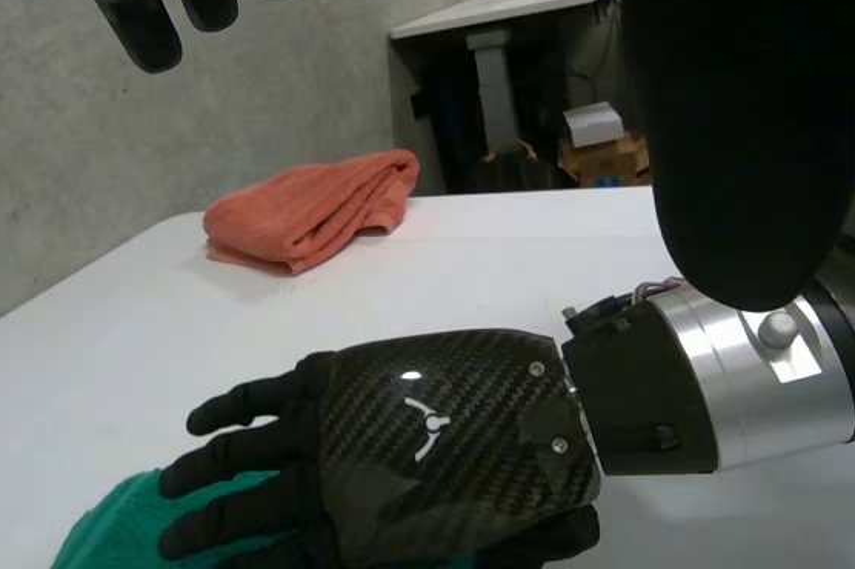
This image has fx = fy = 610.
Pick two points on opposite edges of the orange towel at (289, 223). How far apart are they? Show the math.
True span: about 27.9 cm
Edges: (211, 256), (417, 170)
Span in pixels = sqrt((417 - 211)^2 + (256 - 170)^2) = 223 px
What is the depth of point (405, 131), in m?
1.84
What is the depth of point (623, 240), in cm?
55.3
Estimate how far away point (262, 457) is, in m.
0.23
